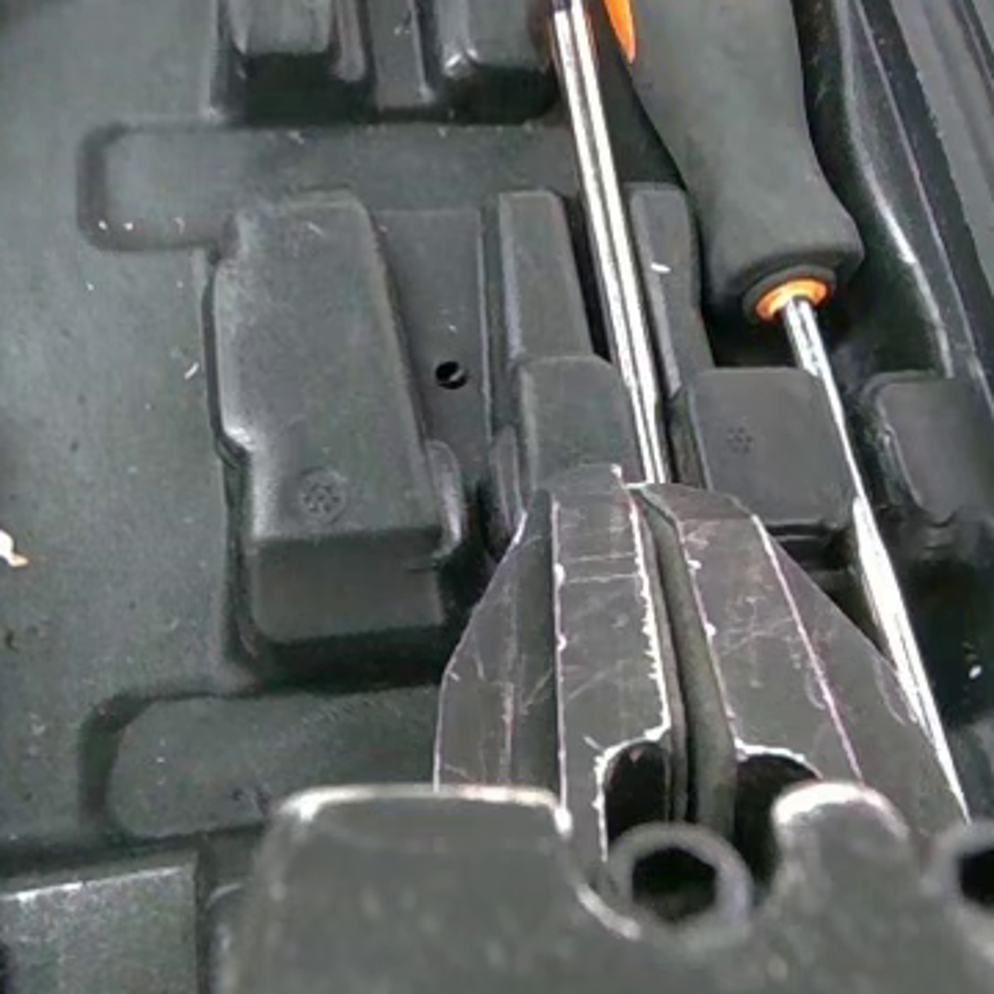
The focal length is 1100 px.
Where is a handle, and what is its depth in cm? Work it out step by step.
Position in the image: (710, 28)
Edge pixels: (633, 85), (797, 38)
Size in pixels = √((797 - 633)² + (85 - 38)²) = 171 px
Real size ≈ 2.2 cm
Distance = focal length · real size / size in pixels = 1100 · 2.2 / 171 = 14.2 cm
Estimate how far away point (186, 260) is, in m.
0.14
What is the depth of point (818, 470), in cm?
12.0
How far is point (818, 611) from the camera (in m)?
0.07
